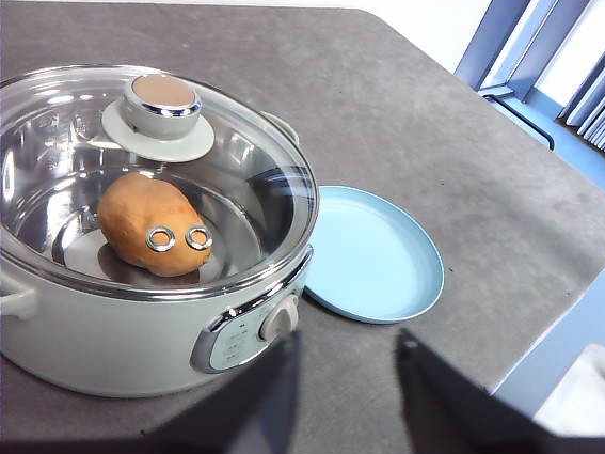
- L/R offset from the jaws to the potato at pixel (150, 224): left: 14.6 cm
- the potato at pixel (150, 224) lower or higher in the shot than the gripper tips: higher
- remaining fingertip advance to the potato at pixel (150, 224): 22.7 cm
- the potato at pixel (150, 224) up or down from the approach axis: down
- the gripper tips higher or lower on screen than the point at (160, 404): higher
